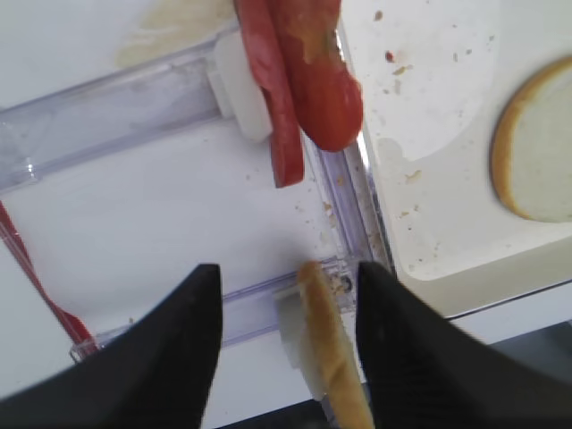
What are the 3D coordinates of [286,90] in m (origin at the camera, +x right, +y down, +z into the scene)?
(0.000, -0.038, 0.164)

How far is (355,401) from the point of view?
173mm

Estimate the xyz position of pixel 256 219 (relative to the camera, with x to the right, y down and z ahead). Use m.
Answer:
(-0.017, 0.014, 0.239)

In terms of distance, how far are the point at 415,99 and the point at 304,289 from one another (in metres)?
0.108

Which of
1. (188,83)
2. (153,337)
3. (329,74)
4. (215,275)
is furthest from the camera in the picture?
(188,83)

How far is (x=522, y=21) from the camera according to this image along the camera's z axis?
20.9 centimetres

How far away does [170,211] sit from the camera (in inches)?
9.11

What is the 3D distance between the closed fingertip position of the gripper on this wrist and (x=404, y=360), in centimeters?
4.5

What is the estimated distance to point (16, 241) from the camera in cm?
22.9

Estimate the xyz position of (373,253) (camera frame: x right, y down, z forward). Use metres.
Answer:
(0.050, 0.035, 0.255)

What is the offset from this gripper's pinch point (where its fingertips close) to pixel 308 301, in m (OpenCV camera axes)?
(0.009, 0.020, 0.074)

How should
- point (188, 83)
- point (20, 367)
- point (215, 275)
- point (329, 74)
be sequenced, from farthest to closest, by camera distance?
point (20, 367) > point (188, 83) > point (329, 74) > point (215, 275)

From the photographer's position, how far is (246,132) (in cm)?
16.7

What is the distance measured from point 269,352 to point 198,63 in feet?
0.594

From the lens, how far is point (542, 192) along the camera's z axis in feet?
0.802

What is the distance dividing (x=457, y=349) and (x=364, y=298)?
0.037 meters

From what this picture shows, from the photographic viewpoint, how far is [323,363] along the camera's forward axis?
177 mm

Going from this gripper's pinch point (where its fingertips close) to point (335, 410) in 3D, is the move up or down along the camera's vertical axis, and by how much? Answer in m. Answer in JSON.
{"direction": "down", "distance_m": 0.058}

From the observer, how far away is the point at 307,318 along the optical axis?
0.191 meters

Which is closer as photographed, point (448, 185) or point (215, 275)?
point (215, 275)

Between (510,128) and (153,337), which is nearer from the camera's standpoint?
(153,337)

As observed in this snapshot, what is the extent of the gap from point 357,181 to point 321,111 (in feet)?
0.254

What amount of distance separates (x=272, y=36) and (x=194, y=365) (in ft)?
0.377

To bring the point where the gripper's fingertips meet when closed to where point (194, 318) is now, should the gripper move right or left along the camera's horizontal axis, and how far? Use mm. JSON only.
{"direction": "left", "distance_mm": 20}

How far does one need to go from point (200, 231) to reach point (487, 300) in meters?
0.165

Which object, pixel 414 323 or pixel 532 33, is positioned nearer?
pixel 414 323

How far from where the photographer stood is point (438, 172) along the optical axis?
237 mm
